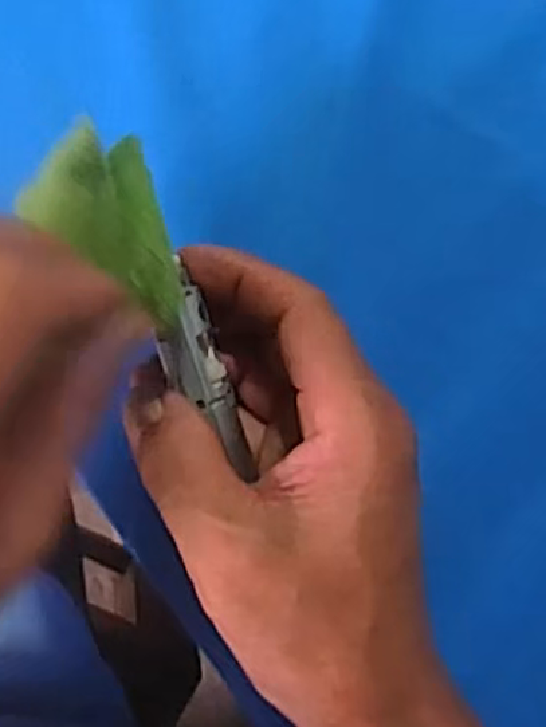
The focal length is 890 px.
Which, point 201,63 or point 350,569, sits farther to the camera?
point 201,63

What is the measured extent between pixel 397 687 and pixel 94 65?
0.233 m

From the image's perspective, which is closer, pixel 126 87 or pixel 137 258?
pixel 137 258

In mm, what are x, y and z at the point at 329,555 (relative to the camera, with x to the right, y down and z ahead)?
(15, 51, 256)

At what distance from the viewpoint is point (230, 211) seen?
13.03 inches

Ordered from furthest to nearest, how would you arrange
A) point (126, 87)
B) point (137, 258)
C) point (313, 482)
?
point (126, 87)
point (313, 482)
point (137, 258)

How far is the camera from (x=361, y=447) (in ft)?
0.852

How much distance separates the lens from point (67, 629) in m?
0.426

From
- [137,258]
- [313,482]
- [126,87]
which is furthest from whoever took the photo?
[126,87]

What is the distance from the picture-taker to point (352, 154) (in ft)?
1.092

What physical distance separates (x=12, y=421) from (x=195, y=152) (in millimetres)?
156

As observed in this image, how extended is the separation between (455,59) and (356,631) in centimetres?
21.5

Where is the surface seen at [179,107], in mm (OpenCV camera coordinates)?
(-36, -98, 329)

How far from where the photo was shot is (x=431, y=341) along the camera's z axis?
343 millimetres

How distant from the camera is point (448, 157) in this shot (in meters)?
0.339

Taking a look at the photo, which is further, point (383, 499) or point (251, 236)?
point (251, 236)

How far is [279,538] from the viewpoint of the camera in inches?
10.07

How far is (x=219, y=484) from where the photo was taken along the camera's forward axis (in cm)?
26.3

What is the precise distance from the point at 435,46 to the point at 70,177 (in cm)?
16.4

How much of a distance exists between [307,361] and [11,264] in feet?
0.343

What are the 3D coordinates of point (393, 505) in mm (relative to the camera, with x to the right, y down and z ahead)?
(34, 39, 264)

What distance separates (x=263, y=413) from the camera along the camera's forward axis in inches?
12.32

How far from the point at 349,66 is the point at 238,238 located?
8.0 cm
